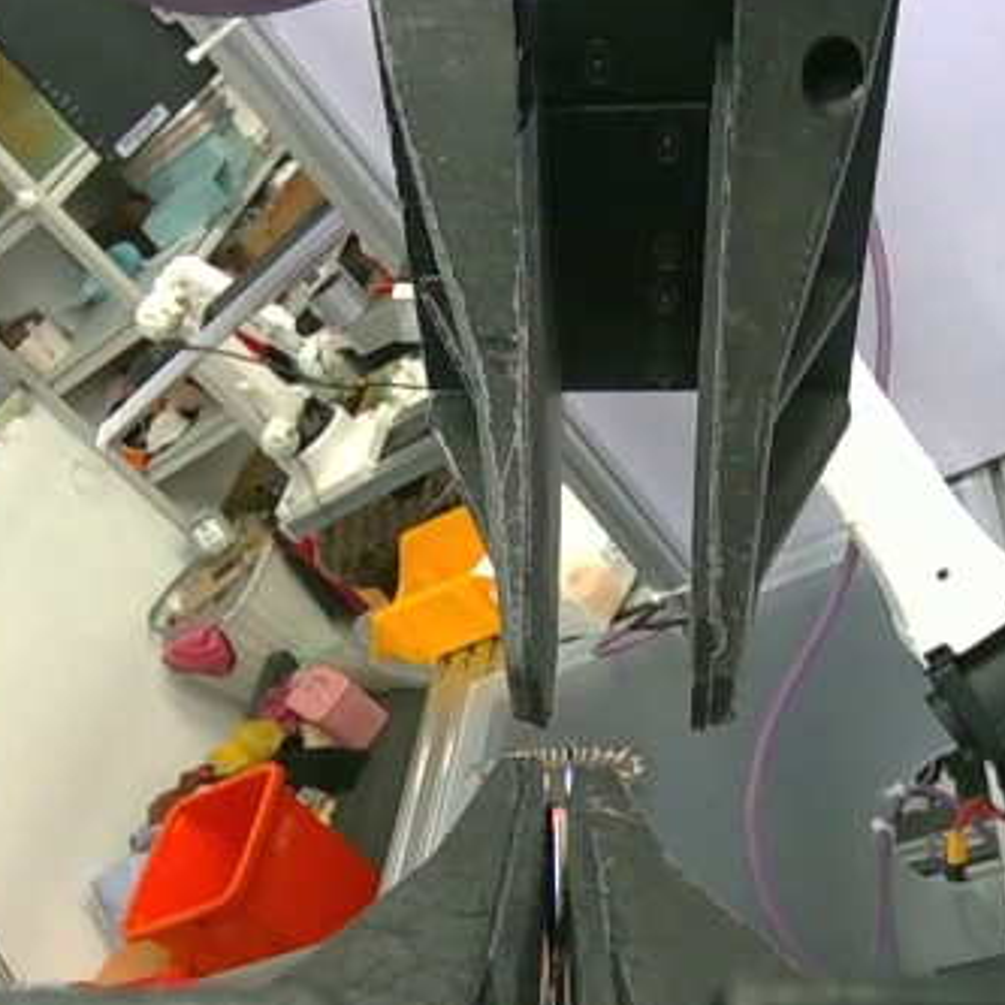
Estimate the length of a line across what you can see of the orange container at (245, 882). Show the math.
True size ≈ 33.0 cm
Edges: (169, 953), (312, 818)
Size in pixels = sqrt((312 - 169)^2 + (953 - 818)^2) = 197 px
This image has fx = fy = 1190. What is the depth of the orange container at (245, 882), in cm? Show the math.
Distance = focal length * true size / size in pixels = 1190 * 33.0 / 197 = 199.3 cm
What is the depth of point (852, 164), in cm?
15.7
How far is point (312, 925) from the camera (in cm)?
204.0
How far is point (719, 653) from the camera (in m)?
0.150
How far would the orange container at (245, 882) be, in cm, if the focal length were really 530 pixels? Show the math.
Distance = focal length * true size / size in pixels = 530 * 33.0 / 197 = 88.8 cm
